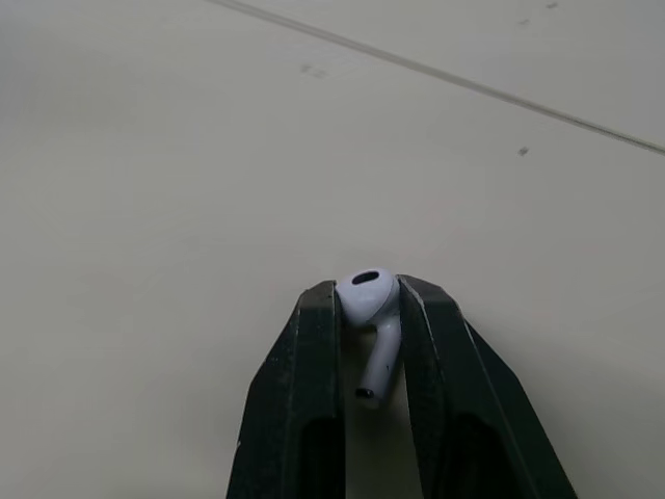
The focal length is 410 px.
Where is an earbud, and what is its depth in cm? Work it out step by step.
Position in the image: (368, 293)
Edges: (364, 270), (387, 392)
Size in pixels = sqrt((387 - 364)**2 + (392 - 270)**2) = 124 px
Real size ~ 2.7 cm
Depth = focal length * real size / size in pixels = 410 * 2.7 / 124 = 8.9 cm
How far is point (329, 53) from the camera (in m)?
0.167
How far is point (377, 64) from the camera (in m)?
0.162
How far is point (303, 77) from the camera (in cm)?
16.0
